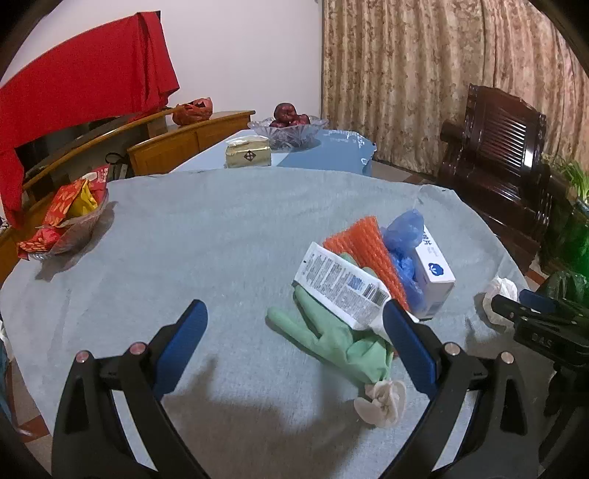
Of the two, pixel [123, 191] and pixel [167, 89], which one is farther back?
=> That's pixel [167, 89].
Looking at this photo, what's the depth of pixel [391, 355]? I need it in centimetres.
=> I'd say 15.4cm.
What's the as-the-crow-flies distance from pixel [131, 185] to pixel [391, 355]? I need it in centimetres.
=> Around 76.8cm, point to point.
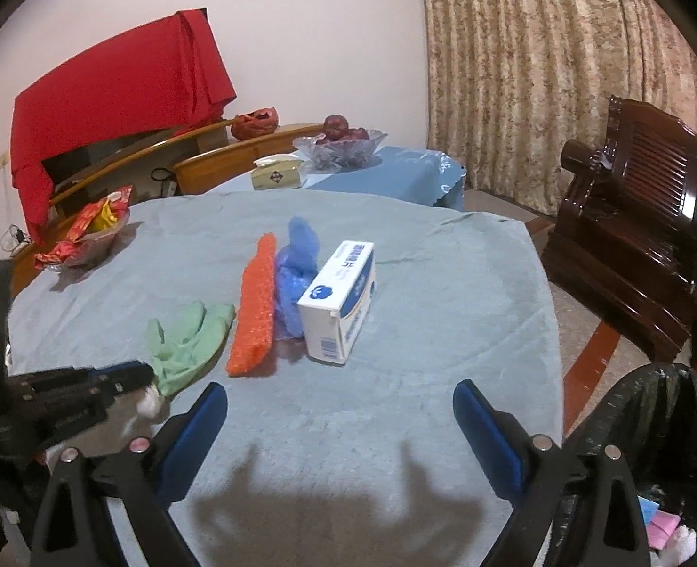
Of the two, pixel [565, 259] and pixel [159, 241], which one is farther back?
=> That's pixel [565, 259].
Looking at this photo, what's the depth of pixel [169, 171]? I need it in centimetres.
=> I'd say 133.6cm.
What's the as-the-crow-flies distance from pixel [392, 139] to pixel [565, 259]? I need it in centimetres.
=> Around 168.9cm, point to point.
